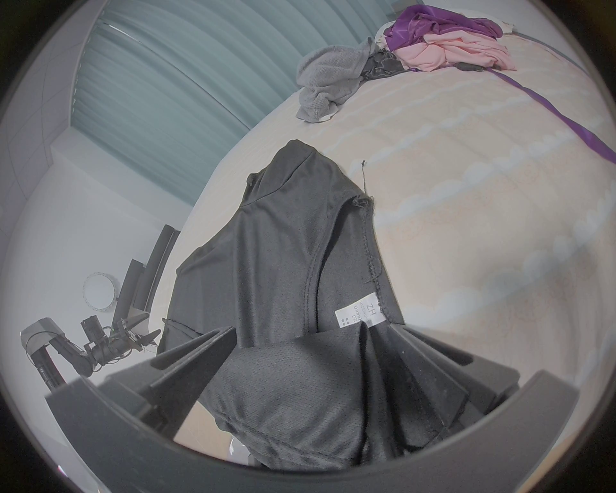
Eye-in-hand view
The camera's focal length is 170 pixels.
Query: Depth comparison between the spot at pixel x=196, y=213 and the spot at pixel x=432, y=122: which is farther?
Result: the spot at pixel x=196, y=213
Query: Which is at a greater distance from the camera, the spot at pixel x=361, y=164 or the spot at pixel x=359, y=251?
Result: the spot at pixel x=361, y=164
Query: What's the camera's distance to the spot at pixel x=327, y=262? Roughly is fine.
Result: 14 cm
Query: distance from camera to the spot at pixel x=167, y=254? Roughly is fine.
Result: 181 cm
